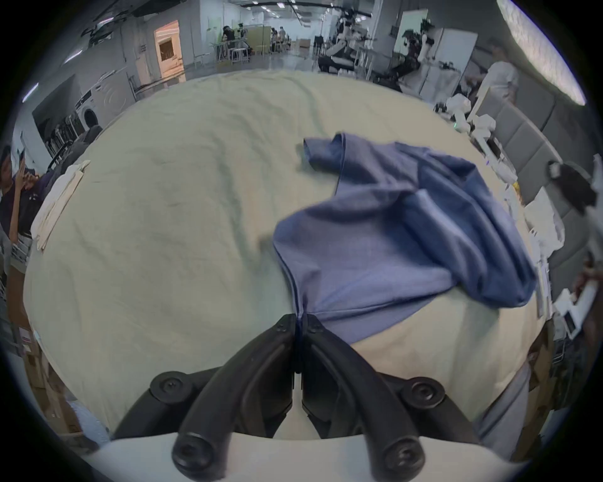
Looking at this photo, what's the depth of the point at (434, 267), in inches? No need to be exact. 7in
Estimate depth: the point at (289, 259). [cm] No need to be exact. 16cm
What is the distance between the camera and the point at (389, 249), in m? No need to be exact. 0.18m
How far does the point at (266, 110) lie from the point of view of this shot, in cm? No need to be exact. 29cm
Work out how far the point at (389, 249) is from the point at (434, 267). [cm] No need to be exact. 6cm
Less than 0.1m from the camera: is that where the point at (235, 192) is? no
